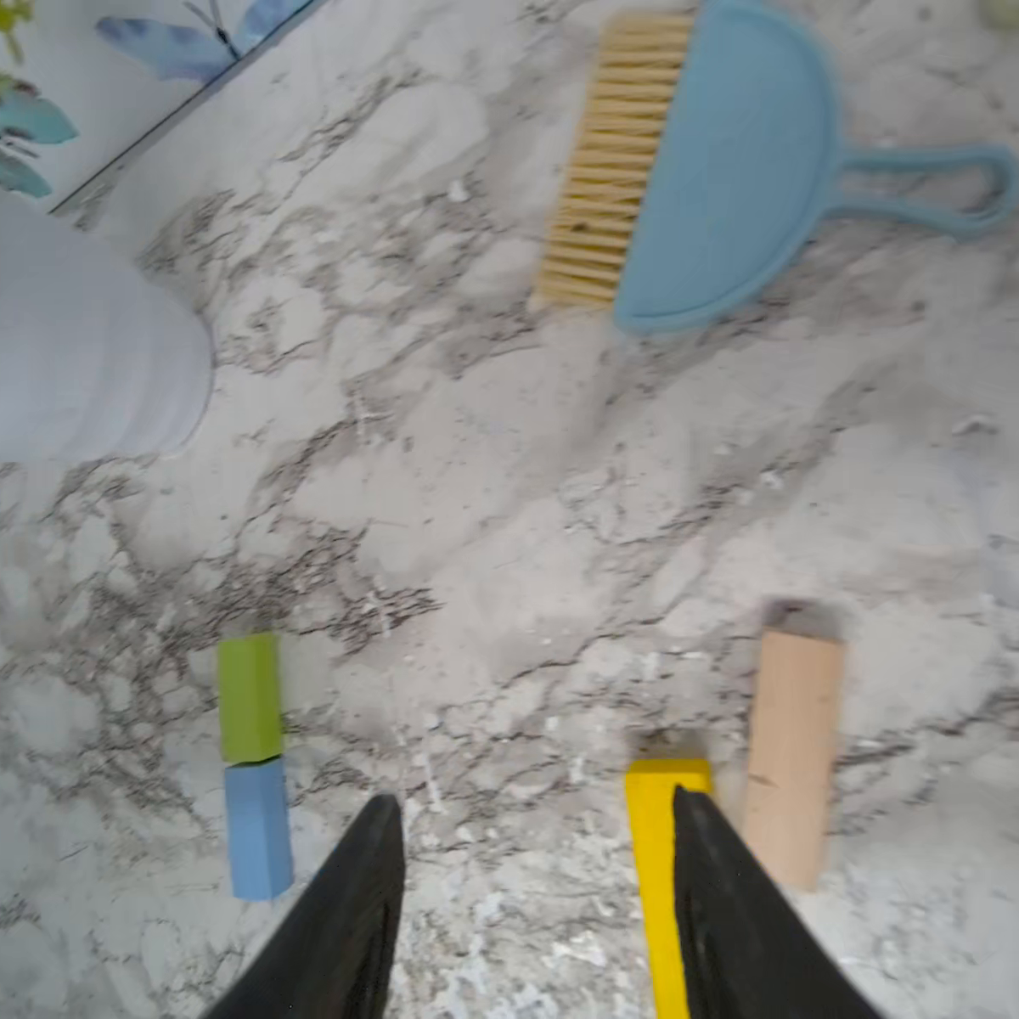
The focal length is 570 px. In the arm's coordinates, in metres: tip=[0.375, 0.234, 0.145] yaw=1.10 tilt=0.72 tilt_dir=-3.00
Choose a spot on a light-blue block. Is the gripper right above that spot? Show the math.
Light-blue block: pixel (254, 783)
Where the gripper would land: (686, 689)
Gap right in the image ≈ -0.214 m
Gap up in the image ≈ -0.061 m
Image right, in the arm's axes = (cos(yaw), sin(yaw)) = (cos(1.10), sin(1.10)) = (0.454, 0.891)
Image up, in the arm's axes = (-sin(yaw), cos(yaw)) = (-0.891, 0.454)
Move = gap right × image right + gap up × image up = -0.214 × (0.454, 0.891) + (-0.061) × (-0.891, 0.454) = (-0.043, -0.218) m
Target = tip + move = (0.375, 0.234) + (-0.043, -0.218) = (0.332, 0.016) m
Distance to move = √((-0.043)² + (-0.218)²) = 0.222 m
Lined up (within 0.02 m)? 0.222 ≥ 0.02, so no
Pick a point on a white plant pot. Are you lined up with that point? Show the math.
White plant pot: pixel (89, 366)
Where the gripper would land: (686, 689)
Gap right in the image ≈ -0.254 m
Gap up in the image ≈ 0.127 m
Image right, in the arm's axes = (cos(yaw), sin(yaw)) = (cos(1.10), sin(1.10)) = (0.454, 0.891)
Image up, in the arm's axes = (-sin(yaw), cos(yaw)) = (-0.891, 0.454)
Move = gap right × image right + gap up × image up = -0.254 × (0.454, 0.891) + 0.127 × (-0.891, 0.454) = (-0.228, -0.169) m
Target = tip + move = (0.375, 0.234) + (-0.228, -0.169) = (0.147, 0.065) m
Distance to move = √((-0.228)² + (-0.169)²) = 0.284 m
Lined up (within 0.02 m)? 0.284 ≥ 0.02, so no
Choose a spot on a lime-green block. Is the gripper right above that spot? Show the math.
Lime-green block: pixel (248, 660)
Where the gripper would land: (686, 689)
Gap right in the image ≈ -0.220 m
Gap up in the image ≈ -0.003 m
Image right, in the arm's axes = (cos(yaw), sin(yaw)) = (cos(1.10), sin(1.10)) = (0.454, 0.891)
Image up, in the arm's axes = (-sin(yaw), cos(yaw)) = (-0.891, 0.454)
Move = gap right × image right + gap up × image up = -0.220 × (0.454, 0.891) + (-0.003) × (-0.891, 0.454) = (-0.097, -0.197) m
Target = tip + move = (0.375, 0.234) + (-0.097, -0.197) = (0.278, 0.037) m
Distance to move = √((-0.097)² + (-0.197)²) = 0.220 m
Lined up (within 0.02 m)? 0.220 ≥ 0.02, so no
